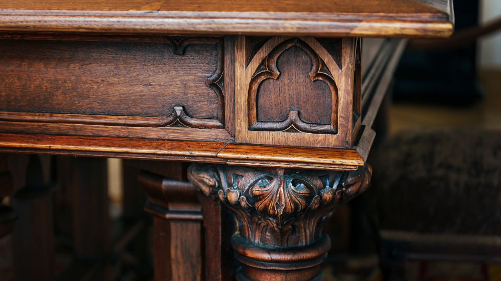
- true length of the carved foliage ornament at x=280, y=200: 170 mm
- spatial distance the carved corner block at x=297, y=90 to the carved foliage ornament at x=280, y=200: 105 mm
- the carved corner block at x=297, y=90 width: 116 mm
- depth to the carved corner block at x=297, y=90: 897 mm
